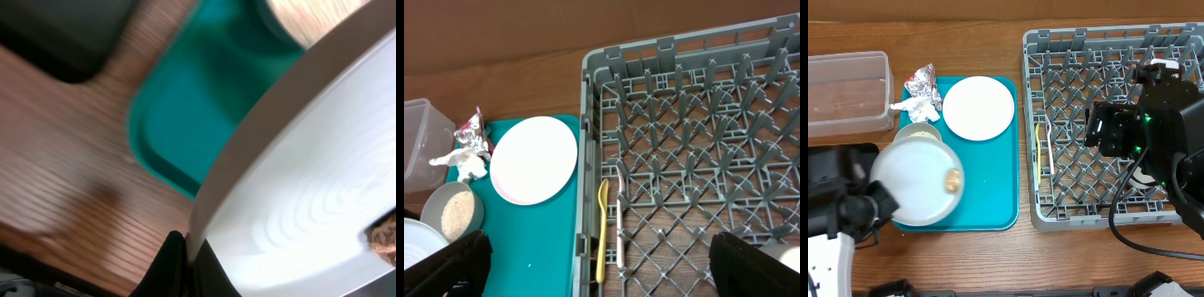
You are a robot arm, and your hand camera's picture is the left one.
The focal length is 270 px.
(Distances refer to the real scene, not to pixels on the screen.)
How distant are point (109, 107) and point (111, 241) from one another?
0.130m

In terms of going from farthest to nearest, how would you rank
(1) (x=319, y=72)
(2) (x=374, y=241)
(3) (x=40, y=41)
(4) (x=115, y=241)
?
1. (4) (x=115, y=241)
2. (3) (x=40, y=41)
3. (2) (x=374, y=241)
4. (1) (x=319, y=72)

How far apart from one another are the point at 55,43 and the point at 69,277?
21.5 centimetres

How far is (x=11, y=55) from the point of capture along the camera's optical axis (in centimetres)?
19.4

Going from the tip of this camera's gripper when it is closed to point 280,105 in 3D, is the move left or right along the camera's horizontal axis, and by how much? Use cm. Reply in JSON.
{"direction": "right", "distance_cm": 2.6}

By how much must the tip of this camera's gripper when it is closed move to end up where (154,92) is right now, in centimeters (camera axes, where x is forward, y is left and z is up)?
(12.4, 3.1, 8.0)

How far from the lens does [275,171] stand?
0.095 metres

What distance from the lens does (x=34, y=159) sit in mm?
218

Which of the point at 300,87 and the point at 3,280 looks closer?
the point at 300,87

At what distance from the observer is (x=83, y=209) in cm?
23.9

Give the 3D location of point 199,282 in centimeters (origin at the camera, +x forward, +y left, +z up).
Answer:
(6.0, 0.0, -3.0)

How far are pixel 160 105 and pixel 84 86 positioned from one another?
63 millimetres

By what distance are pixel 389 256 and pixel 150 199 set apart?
0.181 m

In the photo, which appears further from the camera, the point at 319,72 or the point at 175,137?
the point at 175,137

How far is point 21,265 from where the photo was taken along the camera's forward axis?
219mm

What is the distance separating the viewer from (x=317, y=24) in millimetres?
219

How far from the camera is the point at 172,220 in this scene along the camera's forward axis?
0.259m

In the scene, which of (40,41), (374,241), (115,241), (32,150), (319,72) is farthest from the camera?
(115,241)

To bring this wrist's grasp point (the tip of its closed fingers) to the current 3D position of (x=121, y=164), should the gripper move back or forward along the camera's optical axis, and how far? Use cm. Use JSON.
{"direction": "forward", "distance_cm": 13.9}

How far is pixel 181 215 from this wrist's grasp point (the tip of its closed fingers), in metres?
0.168

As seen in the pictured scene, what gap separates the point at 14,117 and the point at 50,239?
0.115 metres

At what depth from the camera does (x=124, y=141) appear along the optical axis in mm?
229

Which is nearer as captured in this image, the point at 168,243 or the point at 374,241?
the point at 168,243

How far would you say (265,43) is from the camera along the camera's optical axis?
0.228 m

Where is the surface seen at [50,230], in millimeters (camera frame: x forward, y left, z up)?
(238, 135, -75)

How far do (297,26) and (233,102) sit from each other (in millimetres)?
78

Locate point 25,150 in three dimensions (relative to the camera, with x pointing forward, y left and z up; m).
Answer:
(0.215, 0.143, -0.002)
